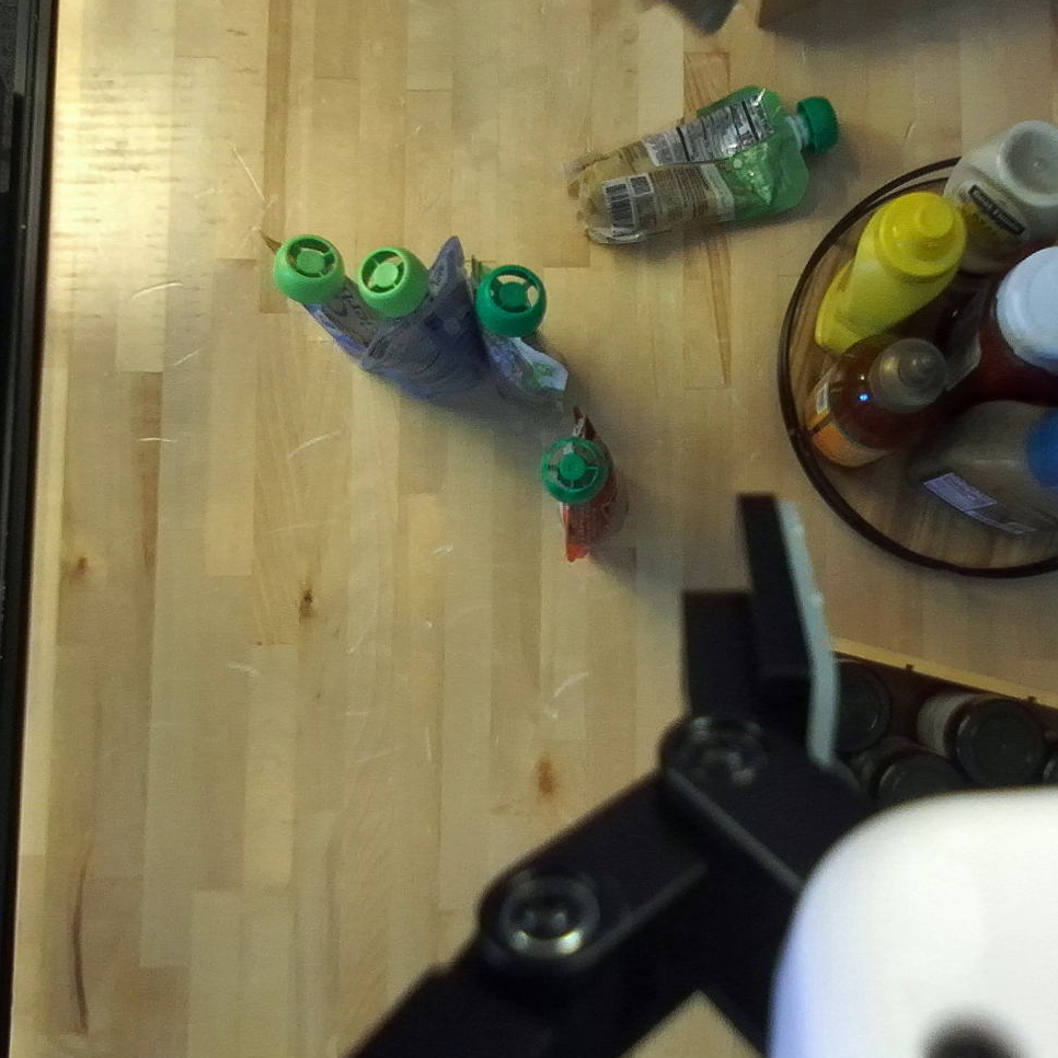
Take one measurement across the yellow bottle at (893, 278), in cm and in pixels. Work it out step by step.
Actual size ≈ 4.2 cm
Edges: (854, 255), (929, 300)
Size in pixels = √((929 − 854)² + (300 − 255)²) = 87 px
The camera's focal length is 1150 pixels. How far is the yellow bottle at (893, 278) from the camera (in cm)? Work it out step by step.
Distance from the camera = focal length × actual size / size in pixels = 1150 × 4.2 / 87 = 55.5 cm
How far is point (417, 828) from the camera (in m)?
0.666
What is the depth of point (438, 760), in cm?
66.9
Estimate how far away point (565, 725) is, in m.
0.671
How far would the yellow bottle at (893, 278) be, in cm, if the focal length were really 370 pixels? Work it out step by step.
Distance from the camera = focal length × actual size / size in pixels = 370 × 4.2 / 87 = 17.9 cm
